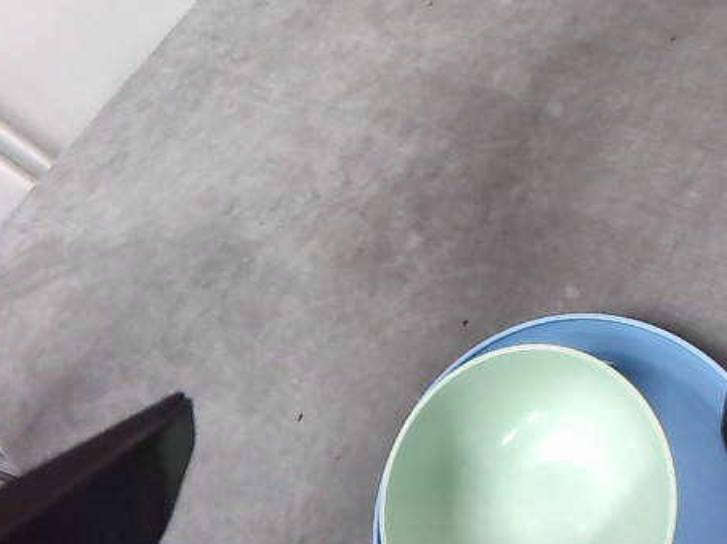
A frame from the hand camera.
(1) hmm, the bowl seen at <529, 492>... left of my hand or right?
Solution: Right.
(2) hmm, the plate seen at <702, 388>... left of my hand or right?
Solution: Right.
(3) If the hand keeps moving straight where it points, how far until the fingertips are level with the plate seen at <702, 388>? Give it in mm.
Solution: About 194 millimeters.
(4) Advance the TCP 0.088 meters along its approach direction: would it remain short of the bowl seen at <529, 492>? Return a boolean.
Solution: True
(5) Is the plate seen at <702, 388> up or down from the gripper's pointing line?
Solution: Down.
